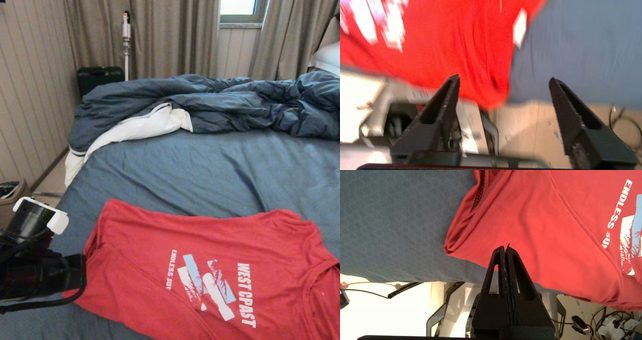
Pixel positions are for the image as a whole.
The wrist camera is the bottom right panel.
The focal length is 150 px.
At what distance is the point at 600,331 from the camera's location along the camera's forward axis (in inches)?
41.36

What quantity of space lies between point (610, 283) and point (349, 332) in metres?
1.023

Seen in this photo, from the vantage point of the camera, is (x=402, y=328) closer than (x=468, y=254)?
No

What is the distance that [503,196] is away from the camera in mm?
168

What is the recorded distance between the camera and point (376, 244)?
0.171 m

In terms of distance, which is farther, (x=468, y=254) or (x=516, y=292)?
(x=468, y=254)

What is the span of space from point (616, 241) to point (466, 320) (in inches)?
19.07

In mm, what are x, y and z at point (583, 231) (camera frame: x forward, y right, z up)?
(216, 132, 36)

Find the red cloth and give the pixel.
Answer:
(552,229)

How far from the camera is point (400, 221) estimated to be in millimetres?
164

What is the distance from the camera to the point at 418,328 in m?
0.807

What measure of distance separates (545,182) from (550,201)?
0.024m

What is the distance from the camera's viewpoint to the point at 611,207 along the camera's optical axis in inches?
8.59

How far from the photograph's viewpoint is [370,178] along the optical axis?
14.8cm

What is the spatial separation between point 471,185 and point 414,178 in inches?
2.23

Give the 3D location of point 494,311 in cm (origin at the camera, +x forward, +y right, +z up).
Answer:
(7.8, 0.2, -2.8)

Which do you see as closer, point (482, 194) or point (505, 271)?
point (505, 271)

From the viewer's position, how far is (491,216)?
0.564 ft
